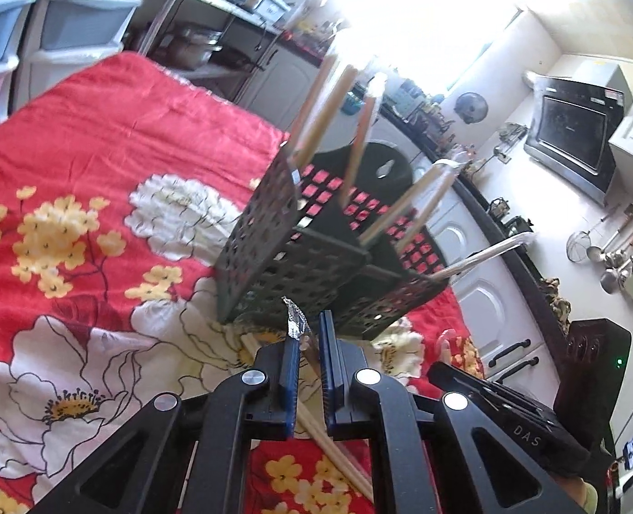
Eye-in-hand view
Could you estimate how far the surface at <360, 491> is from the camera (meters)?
Somewhere near 0.17 m.
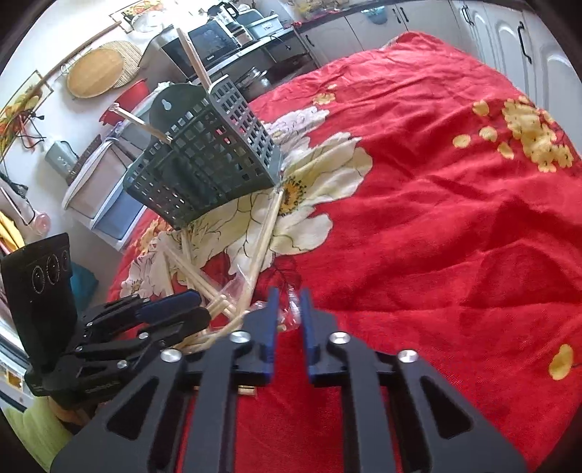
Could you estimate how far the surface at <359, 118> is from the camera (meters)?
Somewhere near 0.20 m.
